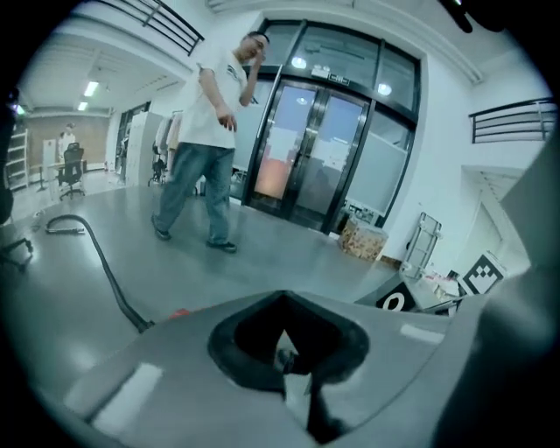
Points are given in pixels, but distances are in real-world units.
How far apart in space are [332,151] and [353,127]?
0.547 m

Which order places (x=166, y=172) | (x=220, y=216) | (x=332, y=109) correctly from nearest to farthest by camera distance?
(x=220, y=216) < (x=332, y=109) < (x=166, y=172)

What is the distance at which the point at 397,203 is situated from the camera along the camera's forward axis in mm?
1661

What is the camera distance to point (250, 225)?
1.723 meters

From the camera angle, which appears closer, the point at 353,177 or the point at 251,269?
the point at 251,269

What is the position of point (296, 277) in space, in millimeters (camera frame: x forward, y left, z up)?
(1050, -133, -448)

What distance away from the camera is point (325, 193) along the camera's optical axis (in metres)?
2.046

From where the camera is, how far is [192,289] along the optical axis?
26.19 inches

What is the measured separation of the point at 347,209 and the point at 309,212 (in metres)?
0.660

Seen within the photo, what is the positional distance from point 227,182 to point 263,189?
53.32 inches

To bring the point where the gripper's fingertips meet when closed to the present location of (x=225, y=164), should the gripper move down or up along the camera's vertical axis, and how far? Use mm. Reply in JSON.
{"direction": "up", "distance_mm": 485}

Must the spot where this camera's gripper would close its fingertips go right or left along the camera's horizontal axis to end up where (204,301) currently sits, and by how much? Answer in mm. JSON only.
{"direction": "left", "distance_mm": 442}

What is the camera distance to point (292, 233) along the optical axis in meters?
1.892

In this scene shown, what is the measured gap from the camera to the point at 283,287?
91.9cm

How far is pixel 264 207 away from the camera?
7.681 feet

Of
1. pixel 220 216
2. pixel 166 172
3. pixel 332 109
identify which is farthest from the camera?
pixel 166 172

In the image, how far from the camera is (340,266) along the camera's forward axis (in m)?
1.407

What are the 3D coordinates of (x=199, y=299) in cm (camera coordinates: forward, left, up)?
(62.6, 46.1, -43.3)

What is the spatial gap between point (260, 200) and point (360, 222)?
1678mm

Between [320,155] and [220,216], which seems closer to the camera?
[220,216]

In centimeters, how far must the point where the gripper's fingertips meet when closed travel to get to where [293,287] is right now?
94.3

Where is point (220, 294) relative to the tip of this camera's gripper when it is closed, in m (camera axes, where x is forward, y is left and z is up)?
(0.599, 0.371, -0.376)

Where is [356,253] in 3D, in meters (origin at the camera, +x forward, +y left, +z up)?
(1.750, -1.118, -0.425)

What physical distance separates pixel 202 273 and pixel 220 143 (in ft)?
2.915

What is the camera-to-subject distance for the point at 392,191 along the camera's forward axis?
178.6 centimetres

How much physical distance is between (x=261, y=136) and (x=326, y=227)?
1893 millimetres

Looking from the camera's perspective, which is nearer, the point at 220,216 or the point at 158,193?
the point at 220,216
